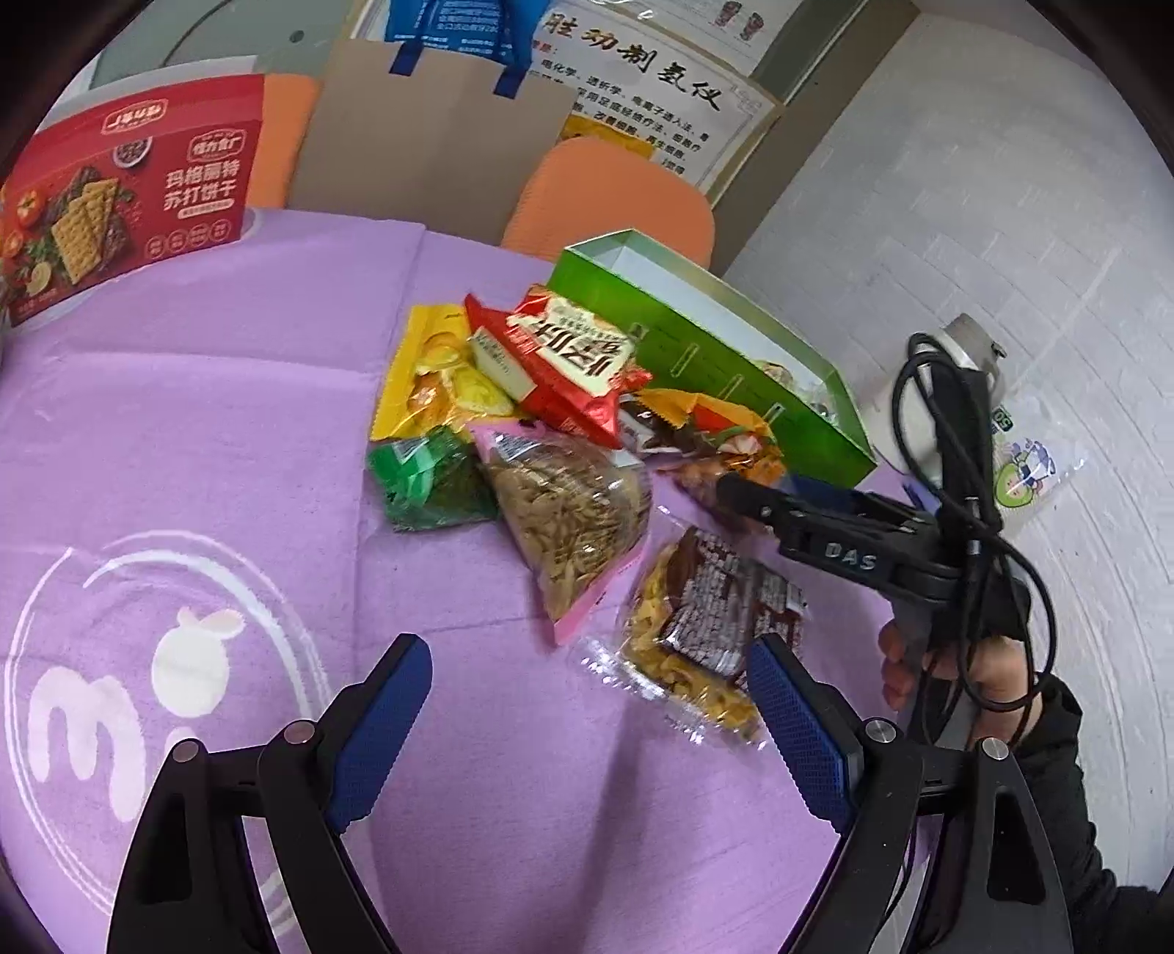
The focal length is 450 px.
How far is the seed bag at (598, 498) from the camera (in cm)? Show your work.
Physical size: about 5.9 cm
Edge pixels: (511, 535), (649, 478)
Apparent size = sqrt((649 - 511)^2 + (535 - 478)^2) = 149 px
Distance from the camera = focal length * physical size / apparent size = 450 * 5.9 / 149 = 17.8 cm
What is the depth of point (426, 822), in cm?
11.0
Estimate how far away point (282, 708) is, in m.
0.109
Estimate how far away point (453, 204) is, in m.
0.610
